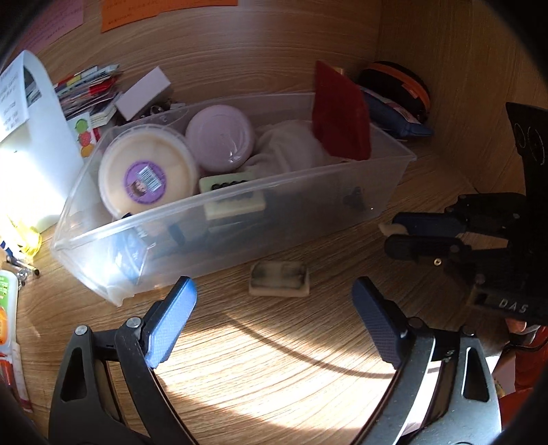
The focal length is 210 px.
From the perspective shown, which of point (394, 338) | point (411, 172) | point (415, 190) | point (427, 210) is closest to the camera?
point (394, 338)

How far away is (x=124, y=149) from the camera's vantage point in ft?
0.315

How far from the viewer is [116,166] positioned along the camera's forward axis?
0.322ft

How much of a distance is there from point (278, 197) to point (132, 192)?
9.1 cm

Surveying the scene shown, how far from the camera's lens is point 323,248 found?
16.9cm

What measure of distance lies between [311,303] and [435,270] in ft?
0.417

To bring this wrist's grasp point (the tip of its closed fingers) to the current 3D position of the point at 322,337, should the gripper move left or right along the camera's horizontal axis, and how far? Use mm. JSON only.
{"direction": "right", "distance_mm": 32}

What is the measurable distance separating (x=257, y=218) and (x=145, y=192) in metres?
0.073

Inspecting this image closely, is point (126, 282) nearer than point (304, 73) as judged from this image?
Yes

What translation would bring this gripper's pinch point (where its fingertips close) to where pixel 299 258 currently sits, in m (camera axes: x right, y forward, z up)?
(0.020, 0.031, 0.008)

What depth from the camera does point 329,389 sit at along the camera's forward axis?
0.098 metres

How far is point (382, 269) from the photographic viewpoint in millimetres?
155

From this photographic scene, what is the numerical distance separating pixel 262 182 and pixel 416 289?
151mm

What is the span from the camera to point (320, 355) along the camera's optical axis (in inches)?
4.47

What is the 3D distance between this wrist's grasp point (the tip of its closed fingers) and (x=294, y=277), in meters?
0.017

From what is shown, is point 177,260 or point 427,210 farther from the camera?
point 427,210

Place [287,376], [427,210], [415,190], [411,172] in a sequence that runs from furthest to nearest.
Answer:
[411,172], [415,190], [427,210], [287,376]

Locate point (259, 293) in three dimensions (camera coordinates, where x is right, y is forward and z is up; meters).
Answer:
(-0.010, 0.137, -0.047)

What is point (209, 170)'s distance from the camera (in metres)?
0.169

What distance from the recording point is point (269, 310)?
0.134 metres

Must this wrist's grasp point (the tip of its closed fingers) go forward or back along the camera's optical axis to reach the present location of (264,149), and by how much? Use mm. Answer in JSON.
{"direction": "forward", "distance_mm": 40}

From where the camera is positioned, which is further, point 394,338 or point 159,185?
point 159,185

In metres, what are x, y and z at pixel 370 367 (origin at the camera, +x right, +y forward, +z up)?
(0.064, 0.105, -0.095)

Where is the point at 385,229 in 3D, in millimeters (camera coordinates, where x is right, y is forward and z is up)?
(83, 143, -4)

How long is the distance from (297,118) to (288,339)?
24.5 centimetres

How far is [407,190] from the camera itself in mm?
227

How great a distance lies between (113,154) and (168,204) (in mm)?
56
